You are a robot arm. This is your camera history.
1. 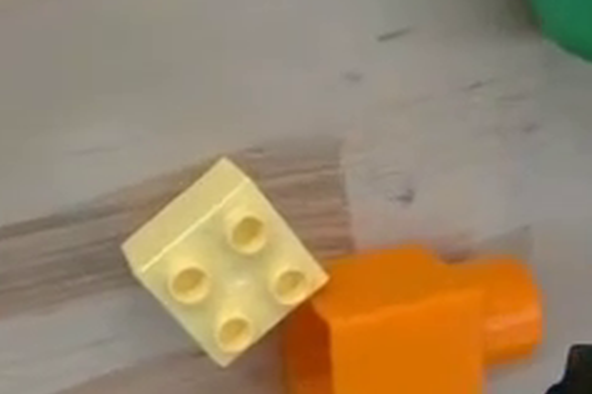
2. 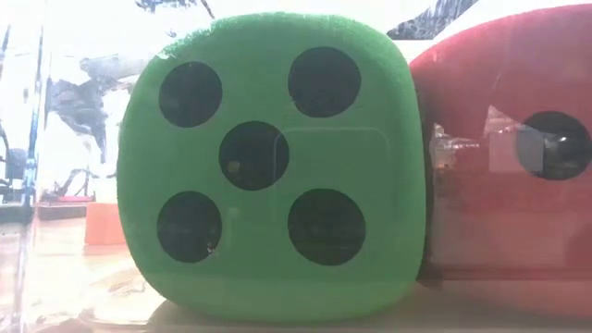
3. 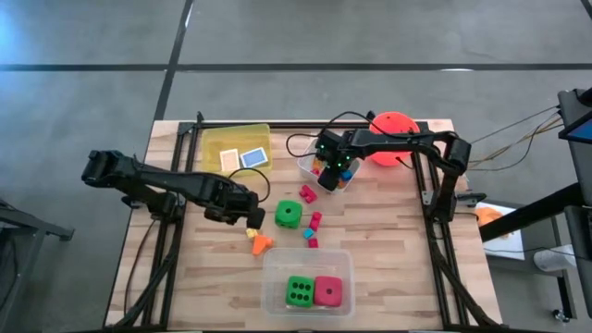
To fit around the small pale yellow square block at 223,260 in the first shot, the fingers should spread 31 mm.
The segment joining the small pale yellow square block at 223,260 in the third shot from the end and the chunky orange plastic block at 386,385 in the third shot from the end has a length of 46 mm.
